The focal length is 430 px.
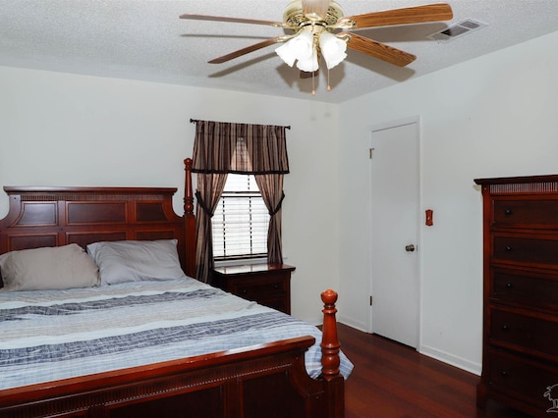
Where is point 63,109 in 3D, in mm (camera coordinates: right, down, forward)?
(-1891, -875, 3823)

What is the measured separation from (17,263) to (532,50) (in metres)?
4.11

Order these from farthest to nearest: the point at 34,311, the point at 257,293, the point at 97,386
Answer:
the point at 257,293
the point at 34,311
the point at 97,386

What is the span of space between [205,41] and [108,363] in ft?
7.58

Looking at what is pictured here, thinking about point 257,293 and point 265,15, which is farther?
point 257,293

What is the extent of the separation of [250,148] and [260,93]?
64 cm

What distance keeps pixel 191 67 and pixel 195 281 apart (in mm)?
1833

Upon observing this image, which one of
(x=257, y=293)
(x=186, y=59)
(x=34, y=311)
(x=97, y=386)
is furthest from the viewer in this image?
(x=257, y=293)

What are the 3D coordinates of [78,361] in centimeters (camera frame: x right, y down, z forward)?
(-81, 62, 176)

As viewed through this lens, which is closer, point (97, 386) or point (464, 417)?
point (97, 386)

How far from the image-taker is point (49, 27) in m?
2.88

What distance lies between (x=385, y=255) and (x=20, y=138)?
11.6ft

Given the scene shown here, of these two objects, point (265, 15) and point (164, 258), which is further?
point (164, 258)

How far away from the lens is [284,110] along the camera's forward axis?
4863 millimetres

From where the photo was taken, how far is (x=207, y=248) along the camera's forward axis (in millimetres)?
4323

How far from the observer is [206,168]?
14.3 ft

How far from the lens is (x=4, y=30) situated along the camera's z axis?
115 inches

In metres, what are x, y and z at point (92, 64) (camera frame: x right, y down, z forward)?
(-1.55, -1.21, 3.62)

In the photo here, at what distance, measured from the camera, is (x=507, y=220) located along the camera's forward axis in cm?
277

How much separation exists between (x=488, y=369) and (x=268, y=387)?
1.71 metres

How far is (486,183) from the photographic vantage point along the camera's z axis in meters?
2.87

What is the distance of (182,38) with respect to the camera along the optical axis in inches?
122

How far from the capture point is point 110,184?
401 centimetres
